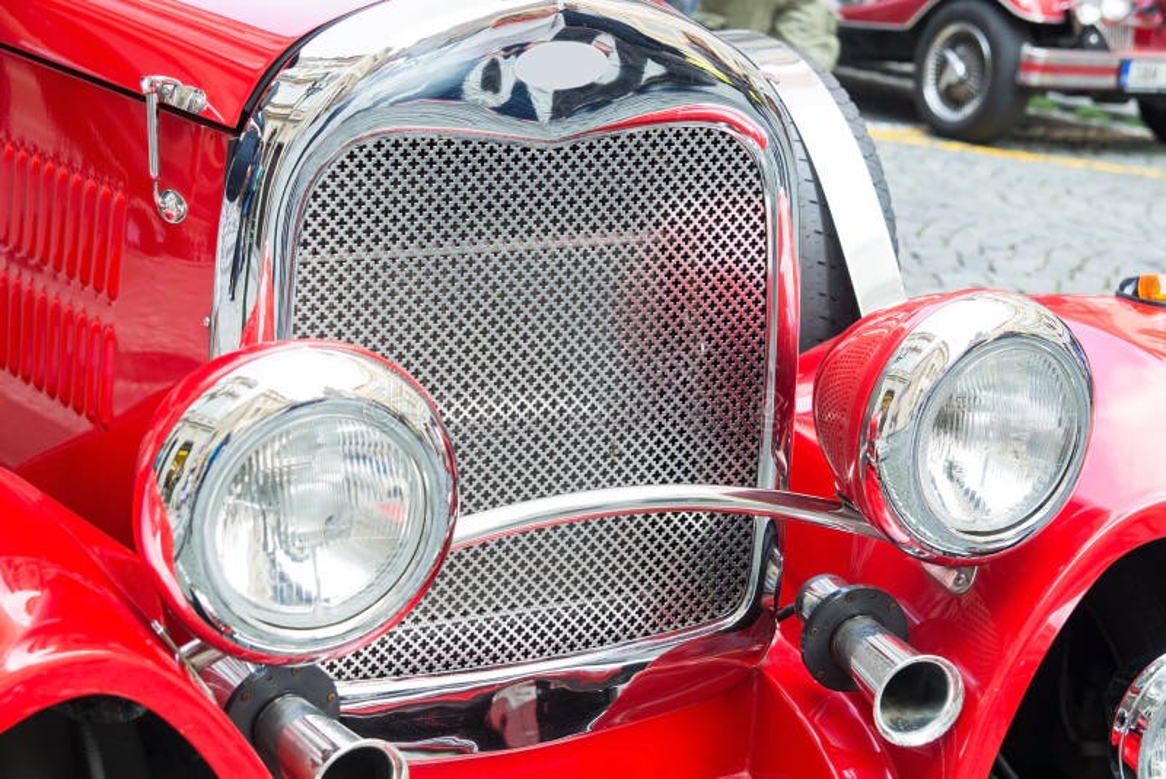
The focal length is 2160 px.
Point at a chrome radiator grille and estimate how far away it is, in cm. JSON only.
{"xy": [558, 362], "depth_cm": 195.3}
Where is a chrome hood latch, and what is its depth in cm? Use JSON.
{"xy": [181, 102], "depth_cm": 190.4}
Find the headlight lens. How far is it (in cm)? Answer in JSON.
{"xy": [305, 499], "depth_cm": 167.9}
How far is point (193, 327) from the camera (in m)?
1.92
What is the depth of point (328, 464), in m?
1.68
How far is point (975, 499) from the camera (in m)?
1.88
